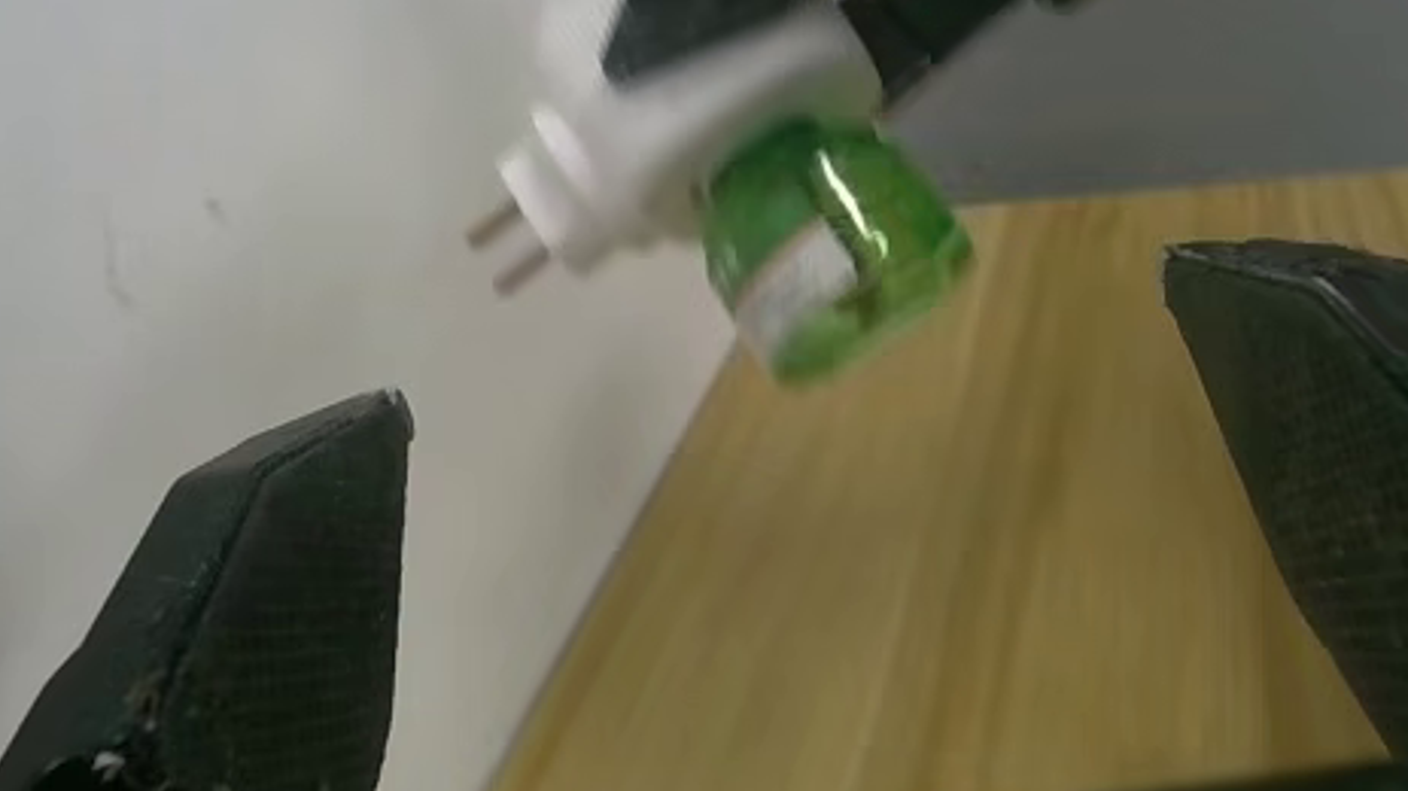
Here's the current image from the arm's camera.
[INFO] the small green bottle width (real) (cm): 3.9
